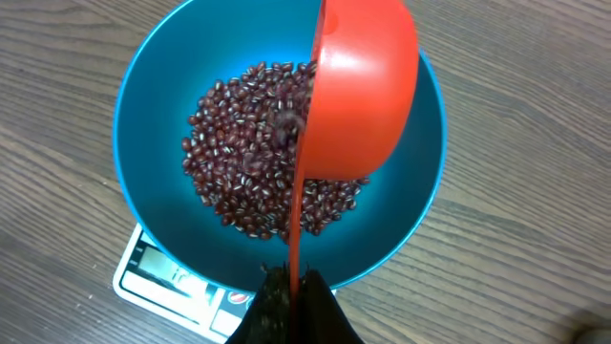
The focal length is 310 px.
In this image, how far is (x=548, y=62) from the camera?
27.9 centimetres

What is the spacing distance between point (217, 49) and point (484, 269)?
0.26m

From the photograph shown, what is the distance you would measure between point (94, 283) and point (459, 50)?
364 mm

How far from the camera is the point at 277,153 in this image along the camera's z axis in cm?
20.3

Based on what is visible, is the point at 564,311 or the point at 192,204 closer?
the point at 192,204

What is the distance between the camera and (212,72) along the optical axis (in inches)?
8.17

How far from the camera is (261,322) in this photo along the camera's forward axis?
0.200 feet

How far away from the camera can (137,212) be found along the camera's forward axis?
5.78 inches

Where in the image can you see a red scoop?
(361, 96)

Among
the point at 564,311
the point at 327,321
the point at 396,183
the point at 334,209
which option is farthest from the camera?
the point at 564,311

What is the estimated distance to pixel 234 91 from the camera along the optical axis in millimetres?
210

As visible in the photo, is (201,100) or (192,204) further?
(201,100)

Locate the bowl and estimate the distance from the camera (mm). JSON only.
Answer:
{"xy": [152, 105], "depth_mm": 175}

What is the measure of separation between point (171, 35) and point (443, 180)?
22.6 centimetres

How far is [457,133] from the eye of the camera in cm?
26.7

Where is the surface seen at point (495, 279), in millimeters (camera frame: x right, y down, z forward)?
(157, 89, 251)

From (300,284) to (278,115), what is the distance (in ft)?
0.47

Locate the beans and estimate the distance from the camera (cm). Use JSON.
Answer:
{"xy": [242, 163], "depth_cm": 20.0}

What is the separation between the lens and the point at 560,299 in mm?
250

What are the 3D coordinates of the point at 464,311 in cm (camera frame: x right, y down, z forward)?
(13.0, 11.3, 24.7)
